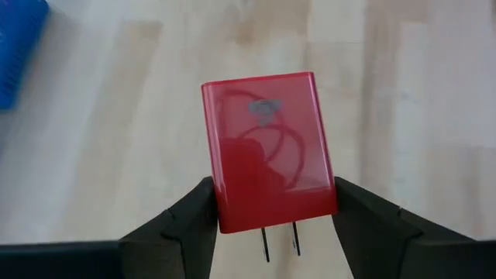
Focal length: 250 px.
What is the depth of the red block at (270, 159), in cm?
9.6
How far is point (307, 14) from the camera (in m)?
0.23
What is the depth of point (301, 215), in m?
0.09
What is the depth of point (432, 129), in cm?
18.9
